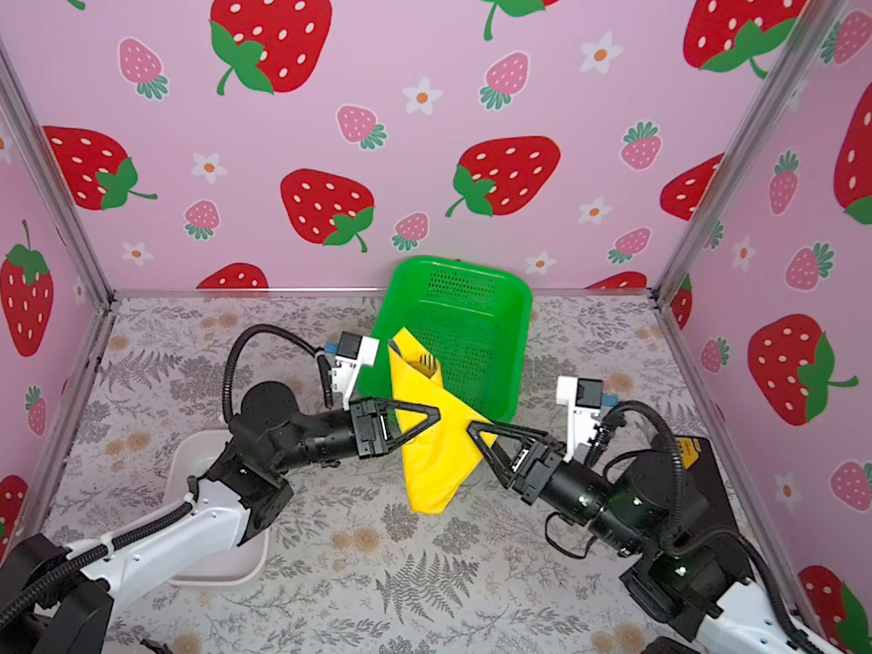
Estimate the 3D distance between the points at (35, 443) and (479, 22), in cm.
100.3
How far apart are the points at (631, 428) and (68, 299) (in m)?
1.096
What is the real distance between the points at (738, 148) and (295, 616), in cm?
104.6
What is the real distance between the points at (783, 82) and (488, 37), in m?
0.465
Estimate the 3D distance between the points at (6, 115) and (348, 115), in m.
0.546
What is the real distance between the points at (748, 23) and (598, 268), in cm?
48.4
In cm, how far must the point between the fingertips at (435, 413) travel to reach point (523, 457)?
11.2
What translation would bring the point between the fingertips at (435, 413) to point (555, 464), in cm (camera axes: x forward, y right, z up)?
-8.9, 11.0, -4.2
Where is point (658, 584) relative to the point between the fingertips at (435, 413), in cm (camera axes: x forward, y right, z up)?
-13.2, 19.2, -14.6
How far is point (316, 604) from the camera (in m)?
0.846
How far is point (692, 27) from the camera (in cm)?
87.9
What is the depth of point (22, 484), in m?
0.995
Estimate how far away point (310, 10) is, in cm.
86.1
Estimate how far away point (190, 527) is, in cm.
54.2
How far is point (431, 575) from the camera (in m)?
0.873
